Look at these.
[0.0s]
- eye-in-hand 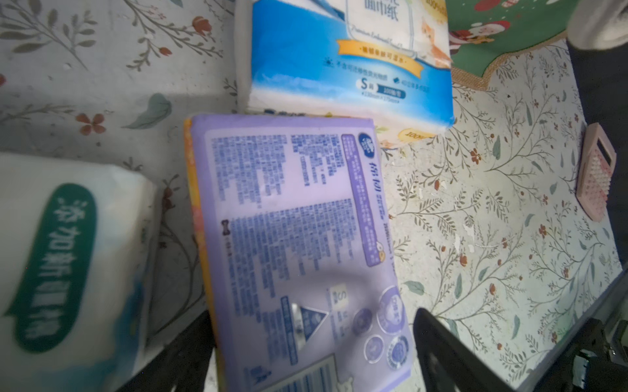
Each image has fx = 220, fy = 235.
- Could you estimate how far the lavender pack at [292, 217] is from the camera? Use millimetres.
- 95mm
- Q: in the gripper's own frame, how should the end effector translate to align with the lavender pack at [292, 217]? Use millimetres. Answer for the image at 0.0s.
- Left: 9mm, then up: 37mm
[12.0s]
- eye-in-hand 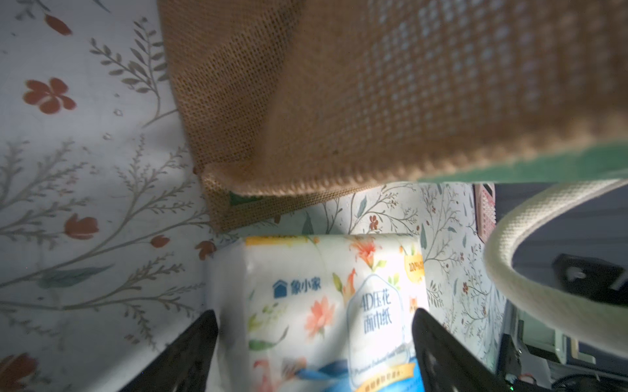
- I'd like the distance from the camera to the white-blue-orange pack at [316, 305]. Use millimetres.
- 91mm
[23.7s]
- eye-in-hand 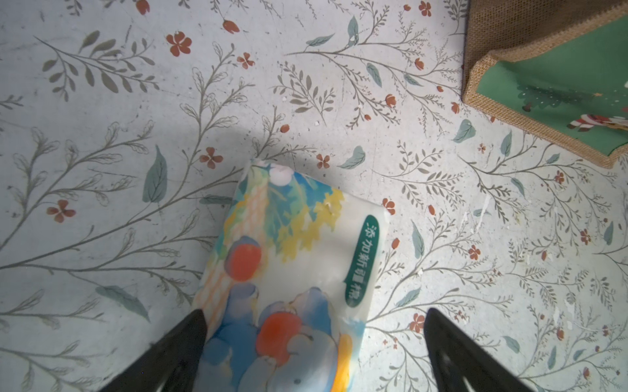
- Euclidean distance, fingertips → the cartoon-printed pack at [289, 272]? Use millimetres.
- 23mm
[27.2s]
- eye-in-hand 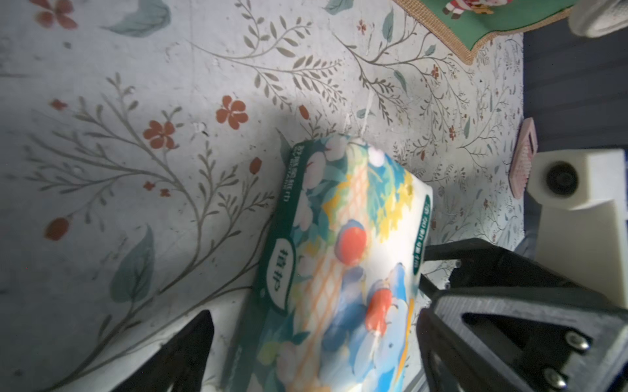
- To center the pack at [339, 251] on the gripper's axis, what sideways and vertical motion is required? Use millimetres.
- Right: 11mm, then up: 23mm
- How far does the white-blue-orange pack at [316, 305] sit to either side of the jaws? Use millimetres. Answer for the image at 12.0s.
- Right: 1mm
